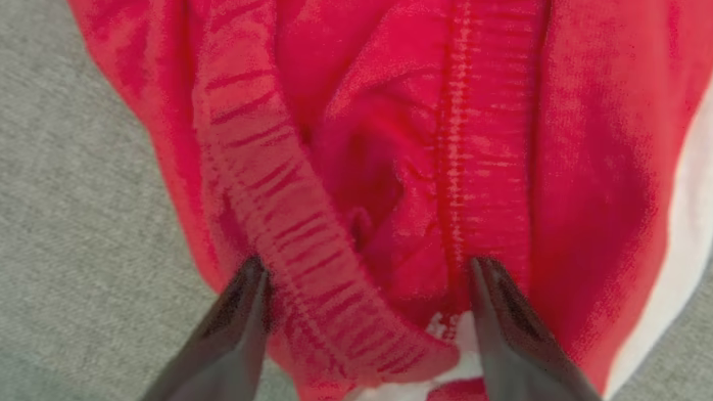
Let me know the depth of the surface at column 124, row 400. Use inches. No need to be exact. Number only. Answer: 5
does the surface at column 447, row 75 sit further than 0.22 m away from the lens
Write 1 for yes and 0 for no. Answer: 0
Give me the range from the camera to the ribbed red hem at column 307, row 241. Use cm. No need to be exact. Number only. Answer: 10
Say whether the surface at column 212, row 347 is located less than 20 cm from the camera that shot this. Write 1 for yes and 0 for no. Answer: 1
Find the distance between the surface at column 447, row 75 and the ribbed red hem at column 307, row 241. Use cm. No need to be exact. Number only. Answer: 4
